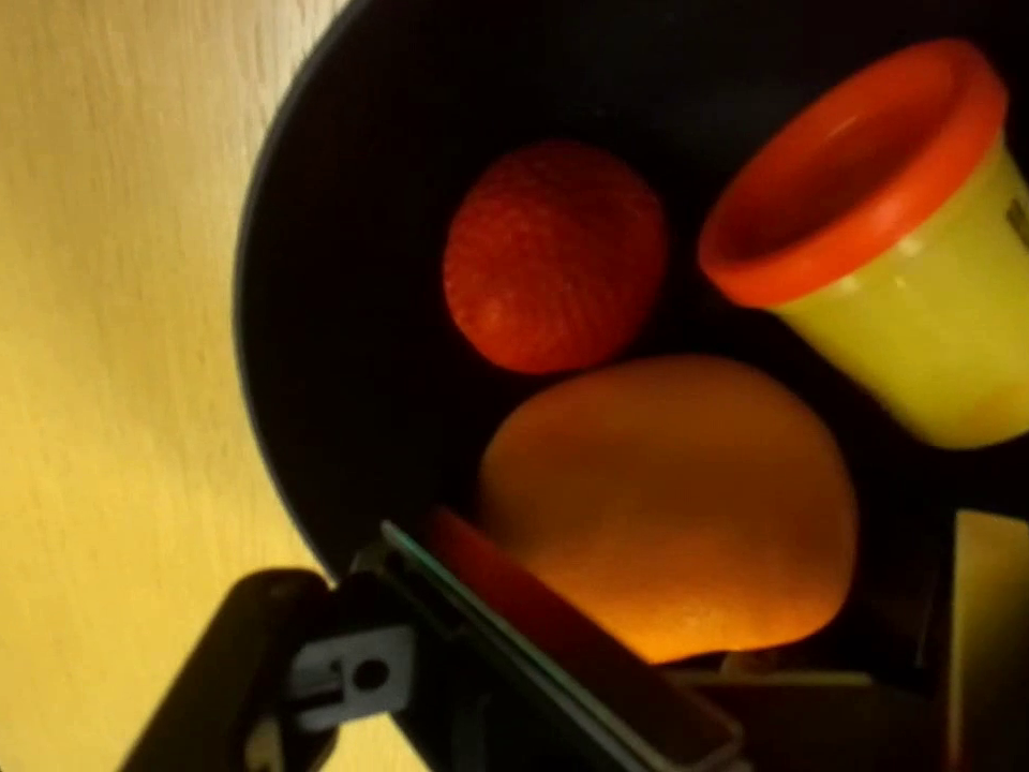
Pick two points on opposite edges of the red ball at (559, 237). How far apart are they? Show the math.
Actual size ≈ 4.5 cm
Edge pixels: (532, 374), (578, 143)
Apparent size = √((578 − 532)² + (374 − 143)²) = 236 px
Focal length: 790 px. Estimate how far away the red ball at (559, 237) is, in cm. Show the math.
Depth = focal length × actual size ÷ apparent size = 790 × 4.5 ÷ 236 = 15.1 cm
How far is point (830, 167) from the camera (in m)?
0.134
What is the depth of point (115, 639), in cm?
32.7
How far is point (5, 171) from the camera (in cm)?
21.2
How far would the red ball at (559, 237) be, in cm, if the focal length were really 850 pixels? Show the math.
Depth = focal length × actual size ÷ apparent size = 850 × 4.5 ÷ 236 = 16.2 cm
